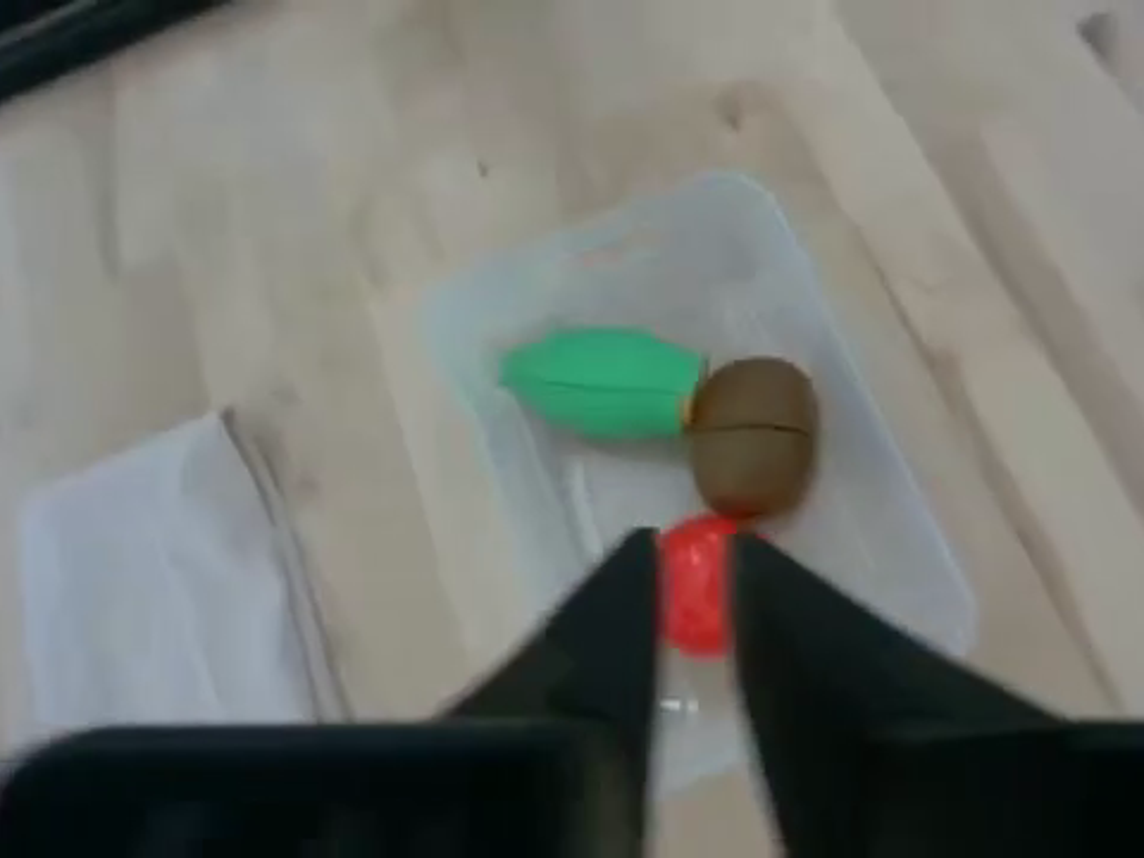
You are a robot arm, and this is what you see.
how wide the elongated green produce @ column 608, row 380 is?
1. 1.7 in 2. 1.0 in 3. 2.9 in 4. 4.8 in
1
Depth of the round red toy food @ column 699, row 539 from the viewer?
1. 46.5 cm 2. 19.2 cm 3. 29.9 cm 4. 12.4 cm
3
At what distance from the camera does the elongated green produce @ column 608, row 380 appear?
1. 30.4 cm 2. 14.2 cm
1
